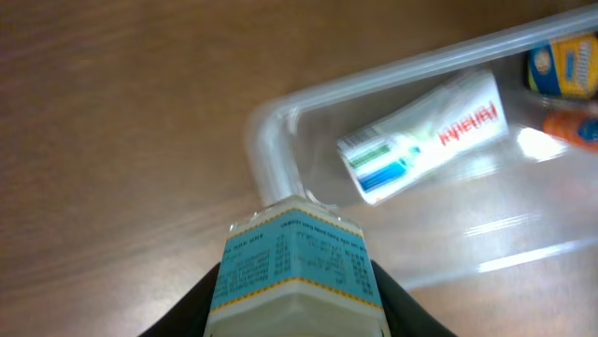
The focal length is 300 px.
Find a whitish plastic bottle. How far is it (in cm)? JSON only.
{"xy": [295, 290], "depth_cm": 6.3}
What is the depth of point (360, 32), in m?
0.232
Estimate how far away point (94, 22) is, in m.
0.223
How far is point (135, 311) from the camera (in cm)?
31.1
